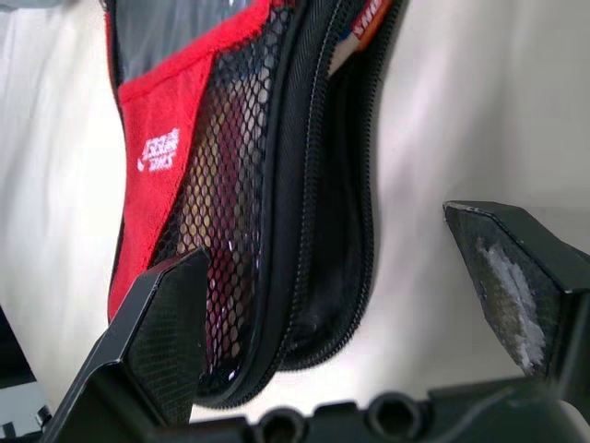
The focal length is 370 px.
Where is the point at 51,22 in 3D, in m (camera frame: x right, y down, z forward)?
(-0.202, -0.168, 0.303)

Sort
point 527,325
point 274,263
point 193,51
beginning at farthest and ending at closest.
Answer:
point 193,51 > point 274,263 > point 527,325

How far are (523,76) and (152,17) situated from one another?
0.15 metres

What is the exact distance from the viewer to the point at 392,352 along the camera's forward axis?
0.10 m

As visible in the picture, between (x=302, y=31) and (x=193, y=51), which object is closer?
(x=302, y=31)

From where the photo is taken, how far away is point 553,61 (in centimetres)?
9.3

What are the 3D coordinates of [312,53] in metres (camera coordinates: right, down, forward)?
(0.006, -0.046, 0.098)

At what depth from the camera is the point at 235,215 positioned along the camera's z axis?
102 millimetres

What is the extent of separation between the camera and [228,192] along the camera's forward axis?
106 mm

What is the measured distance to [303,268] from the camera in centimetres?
9.2

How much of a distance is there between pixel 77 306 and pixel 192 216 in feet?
0.50

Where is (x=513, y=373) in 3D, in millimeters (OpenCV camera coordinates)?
(55, 37, 88)

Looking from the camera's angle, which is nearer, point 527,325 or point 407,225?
point 527,325

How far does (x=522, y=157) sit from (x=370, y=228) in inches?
1.76

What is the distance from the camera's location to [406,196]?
0.357ft

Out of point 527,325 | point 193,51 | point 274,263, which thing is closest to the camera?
point 527,325

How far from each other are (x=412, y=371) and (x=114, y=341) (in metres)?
0.08

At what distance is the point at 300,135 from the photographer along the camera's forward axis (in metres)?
0.10

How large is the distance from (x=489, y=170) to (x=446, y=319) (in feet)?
0.14

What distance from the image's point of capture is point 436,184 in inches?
4.12

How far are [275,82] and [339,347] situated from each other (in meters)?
0.08

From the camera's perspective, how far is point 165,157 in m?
0.14

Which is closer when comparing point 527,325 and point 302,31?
point 527,325
